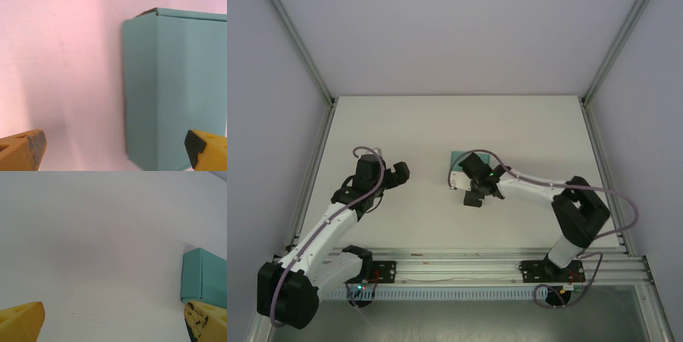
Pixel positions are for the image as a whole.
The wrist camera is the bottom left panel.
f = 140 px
Operator: Which direction and how far sideways to align the fingertips with the paper box seen at (x=203, y=277)?
Robot: Right 16.0 centimetres.
Operator: How far does the hand have to reach forward to get level with the paper box seen at (x=203, y=277)?
Robot: About 13.8 centimetres.
